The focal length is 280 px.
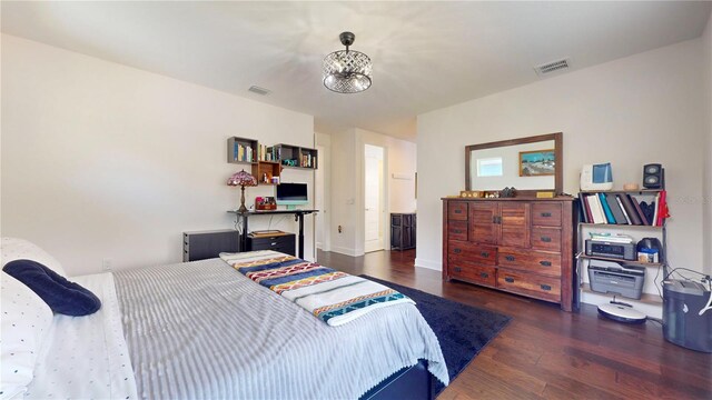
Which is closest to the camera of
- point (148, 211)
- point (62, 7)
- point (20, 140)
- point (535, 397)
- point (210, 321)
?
point (210, 321)

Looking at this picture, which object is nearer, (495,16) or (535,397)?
(535,397)

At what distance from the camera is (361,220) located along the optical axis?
5.52 meters

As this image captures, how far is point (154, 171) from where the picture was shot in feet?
10.4

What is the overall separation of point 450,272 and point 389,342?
268 centimetres

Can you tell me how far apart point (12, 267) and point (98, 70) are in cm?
255

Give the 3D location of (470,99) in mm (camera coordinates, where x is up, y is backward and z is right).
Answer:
(1387, -3889, 1571)

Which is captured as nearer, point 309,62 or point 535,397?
point 535,397

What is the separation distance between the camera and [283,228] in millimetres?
4344

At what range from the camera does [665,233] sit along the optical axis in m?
2.55

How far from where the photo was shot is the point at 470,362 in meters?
1.90

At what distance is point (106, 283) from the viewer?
1.59m

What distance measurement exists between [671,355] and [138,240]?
4.77 m

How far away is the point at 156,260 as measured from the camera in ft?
10.6

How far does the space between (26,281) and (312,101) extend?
3.38m

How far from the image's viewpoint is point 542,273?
9.61 ft

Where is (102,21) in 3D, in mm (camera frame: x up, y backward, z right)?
(1398, -2209, -1981)

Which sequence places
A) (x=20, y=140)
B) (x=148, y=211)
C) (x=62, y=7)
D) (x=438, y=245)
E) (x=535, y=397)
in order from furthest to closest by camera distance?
(x=438, y=245), (x=148, y=211), (x=20, y=140), (x=62, y=7), (x=535, y=397)

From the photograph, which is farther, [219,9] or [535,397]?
[219,9]

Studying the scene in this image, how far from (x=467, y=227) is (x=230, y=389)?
325 centimetres

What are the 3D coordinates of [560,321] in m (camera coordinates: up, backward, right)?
(-1.09, -2.52, 1.82)

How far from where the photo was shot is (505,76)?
317 cm

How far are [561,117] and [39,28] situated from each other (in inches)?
197
